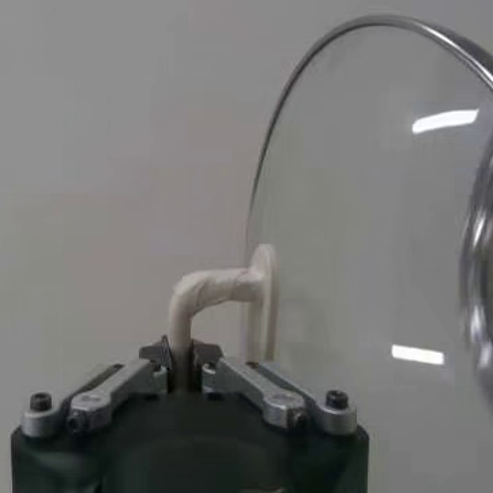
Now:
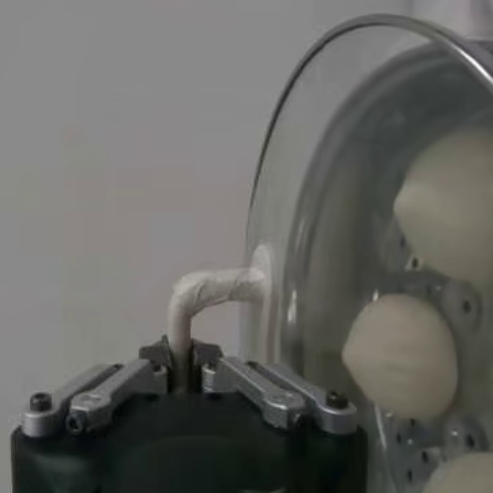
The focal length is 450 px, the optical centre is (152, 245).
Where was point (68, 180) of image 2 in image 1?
[249, 114]
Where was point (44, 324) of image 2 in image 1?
[201, 238]
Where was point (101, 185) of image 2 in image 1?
[278, 124]
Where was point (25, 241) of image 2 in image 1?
[199, 161]
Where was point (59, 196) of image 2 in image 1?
[237, 127]
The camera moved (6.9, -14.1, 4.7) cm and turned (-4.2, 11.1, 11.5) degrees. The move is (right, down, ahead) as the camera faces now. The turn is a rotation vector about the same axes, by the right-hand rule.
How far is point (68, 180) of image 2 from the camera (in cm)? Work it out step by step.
Same point in image 1: (249, 114)
Lens distortion: small
With the camera's turn undone = (249, 114) rotated by (4.2, -11.1, -11.5) degrees = (131, 72)
Parallax in y = 72 - 180 = -108 px
Pixels from centre = 72 - 245 = -173 px
Depth = (focal length · move down - pixels from centre · move ahead) / parallax = (450 · (-14.1) - (-173) · 4.7) / (-108) = (-6345 - (-813.1)) / (-108) = -5531.9 / (-108) = 51.2 cm
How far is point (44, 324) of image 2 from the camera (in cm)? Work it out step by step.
Same point in image 1: (201, 238)
Lens distortion: small
With the camera's turn undone = (201, 238) rotated by (4.2, -11.1, -11.5) degrees = (108, 204)
Parallax in y = 204 - 324 = -120 px
Pixels from centre = 204 - 245 = -41 px
Depth = (focal length · move down - pixels from centre · move ahead) / parallax = (450 · (-14.1) - (-41) · 4.7) / (-120) = (-6345 - (-192.7)) / (-120) = -6152.3 / (-120) = 51.3 cm
